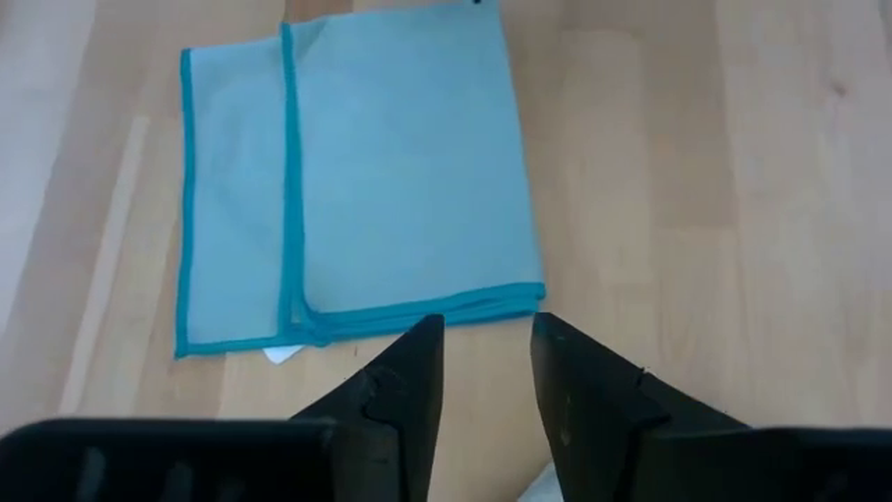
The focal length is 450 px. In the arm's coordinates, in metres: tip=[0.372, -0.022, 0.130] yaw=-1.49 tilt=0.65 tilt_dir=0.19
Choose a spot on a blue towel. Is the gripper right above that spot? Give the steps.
Blue towel: at (377, 181)
Spot straight below the gripper: (493, 368)
Gap right in the picture ≈ -0.067 m
Gap up in the picture ≈ 0.111 m
Picture right, in the arm's axes = (cos(yaw), sin(yaw)) = (cos(-1.49), sin(-1.49)) = (0.081, -0.997)
Picture up, in the arm's axes = (-sin(yaw), cos(yaw)) = (0.997, 0.081)
Move = gap right × picture right + gap up × picture up = -0.067 × (0.081, -0.997) + 0.111 × (0.997, 0.081) = (0.105, 0.076) m
New position = tip + move = (0.372, -0.022) + (0.105, 0.076) = (0.477, 0.054) m
Distance to move = √(0.105² + 0.076²) = 0.130 m
Lined up (within 0.02 m)? 0.130 ≥ 0.02, so no
